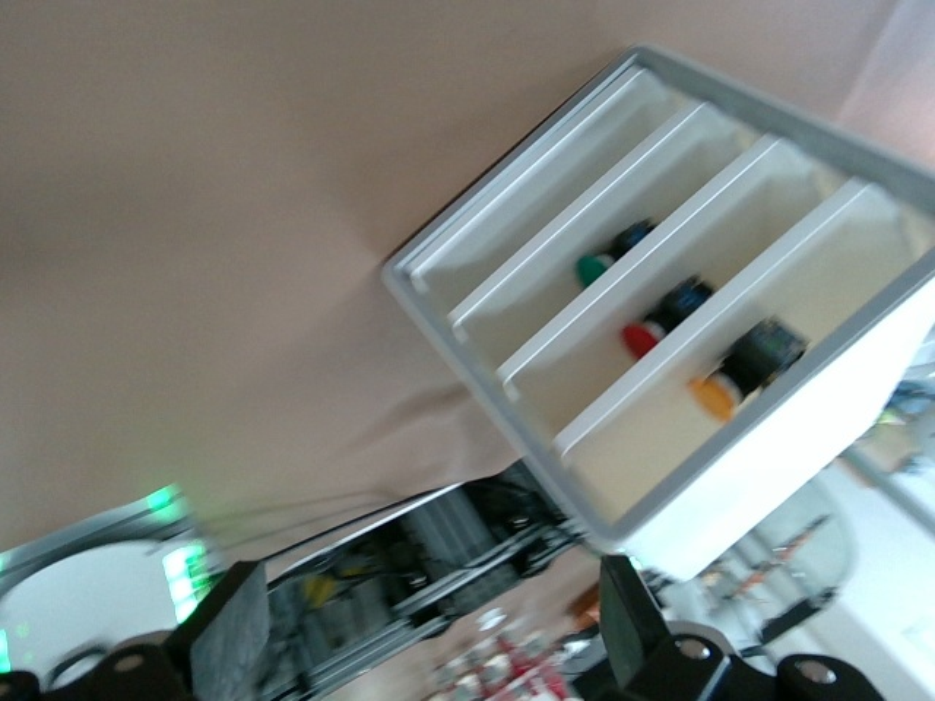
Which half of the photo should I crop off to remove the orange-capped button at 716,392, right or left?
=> right
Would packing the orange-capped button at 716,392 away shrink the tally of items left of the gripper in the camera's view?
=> no
